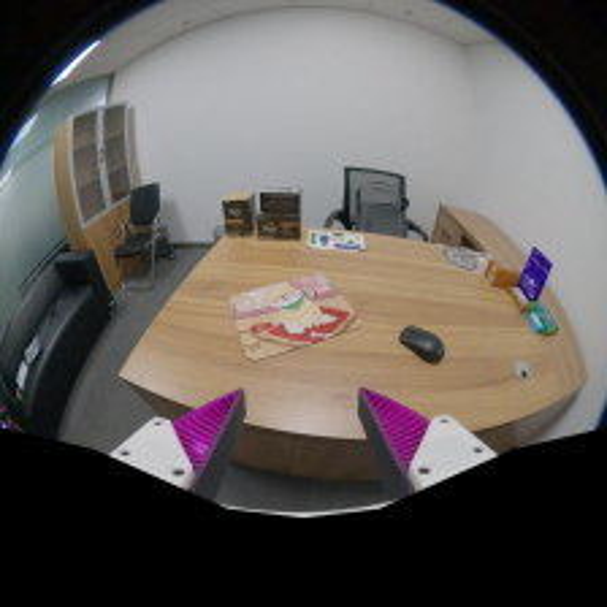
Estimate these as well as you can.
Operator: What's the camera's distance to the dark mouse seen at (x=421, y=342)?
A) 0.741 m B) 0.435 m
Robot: B
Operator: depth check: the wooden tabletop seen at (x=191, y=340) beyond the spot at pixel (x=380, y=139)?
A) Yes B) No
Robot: B
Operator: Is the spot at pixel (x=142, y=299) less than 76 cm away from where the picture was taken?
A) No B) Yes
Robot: A
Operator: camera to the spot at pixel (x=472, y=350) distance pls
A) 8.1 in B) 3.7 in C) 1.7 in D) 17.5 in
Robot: D
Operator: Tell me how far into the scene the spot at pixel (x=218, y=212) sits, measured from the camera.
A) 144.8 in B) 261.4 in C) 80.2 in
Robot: C
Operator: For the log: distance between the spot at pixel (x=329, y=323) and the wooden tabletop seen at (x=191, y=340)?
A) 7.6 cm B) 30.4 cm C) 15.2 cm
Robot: B
